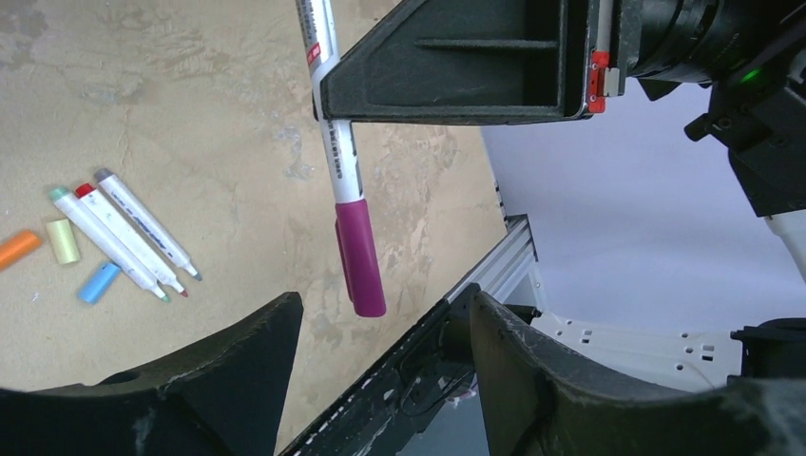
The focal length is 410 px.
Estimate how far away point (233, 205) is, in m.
0.378
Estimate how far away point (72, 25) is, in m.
0.296
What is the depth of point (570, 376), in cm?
7.5
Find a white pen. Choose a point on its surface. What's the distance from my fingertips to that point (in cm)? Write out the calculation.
Where the fingertips would meet: pixel (388, 298), depth ≈ 14.8 cm
White pen: pixel (90, 197), depth ≈ 29.1 cm
Ahead = object depth − fingertip depth = 29.1 − 14.8 = 14.3 cm
Right of the fingertips ≈ -22.1 cm
Down from the fingertips ≈ -4.9 cm
Distance = √(ahead² + right² + down²) = √(14.3² + (-22.1)² + (-4.9)²) = 26.8 cm
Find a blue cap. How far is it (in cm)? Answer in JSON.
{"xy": [102, 279], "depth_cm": 29.6}
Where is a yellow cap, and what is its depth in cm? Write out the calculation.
Pixel: (60, 232)
Opposite edges: (56, 220), (70, 262)
Size in the image = √((70 − 56)² + (262 − 220)²) = 44 px
Physical size ≈ 3.0 cm
Depth = focal length × physical size ÷ size in the image = 410 × 3.0 ÷ 44 = 28.0 cm
